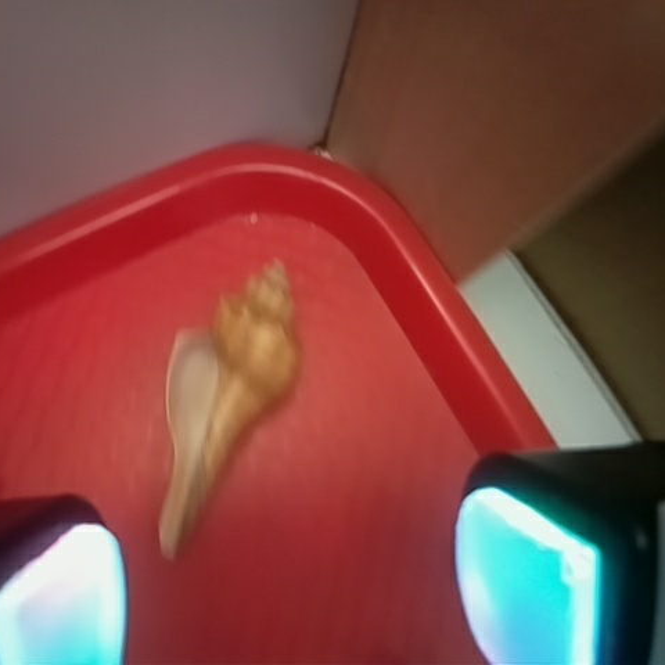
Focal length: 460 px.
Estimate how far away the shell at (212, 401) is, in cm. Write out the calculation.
Physical size ≈ 2.7 cm
Endpoints: (168, 371), (249, 427)
Size in the image = sqrt((249 - 168)^2 + (427 - 371)^2) = 98 px
Distance = focal length * physical size / size in the image = 460 * 2.7 / 98 = 12.7 cm
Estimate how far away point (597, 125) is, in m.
0.08
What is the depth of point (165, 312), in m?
0.15
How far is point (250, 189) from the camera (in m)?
0.15
